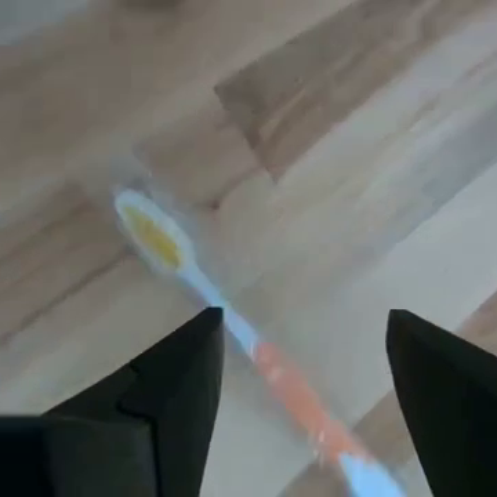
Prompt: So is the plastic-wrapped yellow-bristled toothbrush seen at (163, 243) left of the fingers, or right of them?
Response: left

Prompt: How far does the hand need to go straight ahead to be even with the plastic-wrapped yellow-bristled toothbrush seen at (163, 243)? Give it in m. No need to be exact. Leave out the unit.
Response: 0.05

